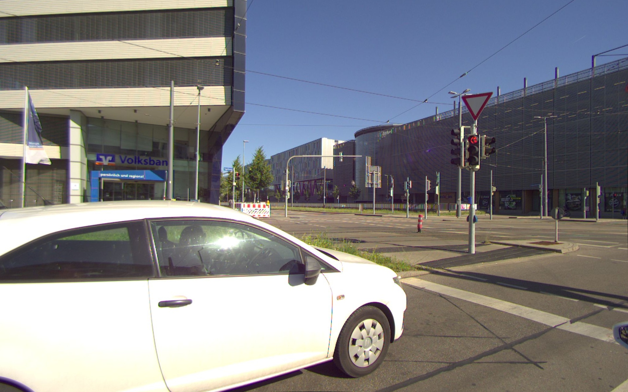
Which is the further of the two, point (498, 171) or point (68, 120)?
point (498, 171)

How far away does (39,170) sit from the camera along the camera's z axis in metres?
29.2

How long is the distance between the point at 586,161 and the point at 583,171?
1.54 meters

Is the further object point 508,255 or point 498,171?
point 498,171

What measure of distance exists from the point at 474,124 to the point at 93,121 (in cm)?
3226

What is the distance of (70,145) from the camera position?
87.7ft

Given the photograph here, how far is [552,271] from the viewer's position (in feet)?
22.0

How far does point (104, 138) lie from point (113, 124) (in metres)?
1.46

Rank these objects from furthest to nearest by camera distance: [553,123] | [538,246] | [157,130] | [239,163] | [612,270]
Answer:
[553,123] → [239,163] → [157,130] → [538,246] → [612,270]

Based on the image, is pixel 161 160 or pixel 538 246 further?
pixel 161 160

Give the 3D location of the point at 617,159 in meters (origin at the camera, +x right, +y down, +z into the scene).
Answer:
(46.14, -5.66, 49.42)

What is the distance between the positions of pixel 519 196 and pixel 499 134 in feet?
44.6

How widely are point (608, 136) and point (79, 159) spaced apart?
2762 inches

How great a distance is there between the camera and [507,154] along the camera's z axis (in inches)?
2546

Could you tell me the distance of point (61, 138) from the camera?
28.2 m

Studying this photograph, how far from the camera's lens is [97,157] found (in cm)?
2910

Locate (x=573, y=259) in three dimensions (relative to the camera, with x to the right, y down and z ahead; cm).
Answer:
(630, 144, 789)

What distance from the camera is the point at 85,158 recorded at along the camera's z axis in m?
28.7

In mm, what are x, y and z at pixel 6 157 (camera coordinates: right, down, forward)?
(-28202, -3536, 29338)

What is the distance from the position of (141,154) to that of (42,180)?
8.52 meters

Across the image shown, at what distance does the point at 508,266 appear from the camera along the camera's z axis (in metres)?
7.03

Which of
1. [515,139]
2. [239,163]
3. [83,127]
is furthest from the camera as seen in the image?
[515,139]

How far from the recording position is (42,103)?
26.0 metres
